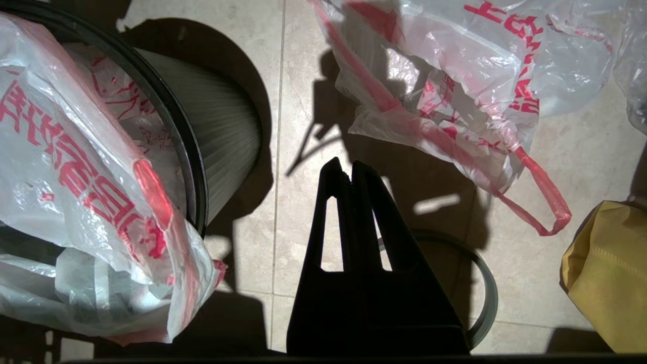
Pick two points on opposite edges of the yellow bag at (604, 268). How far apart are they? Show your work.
True span ≈ 20.5 cm
Opposite edges: (604, 201), (604, 339)
Span in pixels = 339 - 201 = 138 px
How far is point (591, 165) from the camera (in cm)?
46.6
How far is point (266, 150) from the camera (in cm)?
50.0
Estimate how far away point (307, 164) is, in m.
0.501
